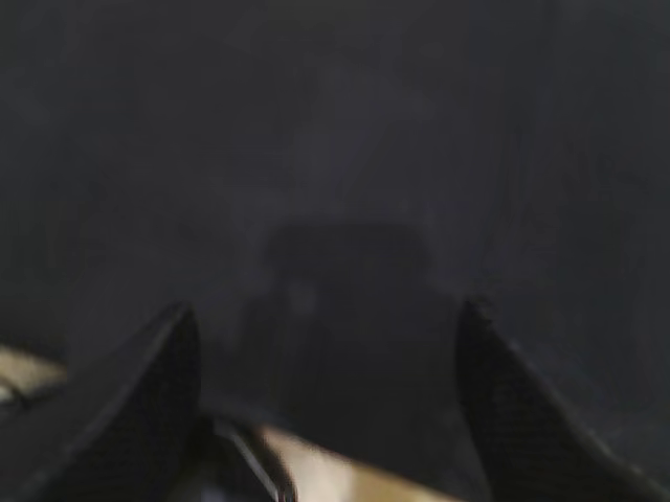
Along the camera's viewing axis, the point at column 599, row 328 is 235 millimetres out.
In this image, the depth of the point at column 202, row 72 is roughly 282 millimetres.
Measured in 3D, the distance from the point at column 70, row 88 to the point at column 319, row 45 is 137 millimetres.
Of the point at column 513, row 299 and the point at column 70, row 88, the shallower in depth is the point at column 513, row 299.
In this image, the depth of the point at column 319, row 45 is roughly 286 millimetres.
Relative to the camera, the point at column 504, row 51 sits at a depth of 283 millimetres.
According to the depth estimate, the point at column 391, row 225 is 252 millimetres from the camera.
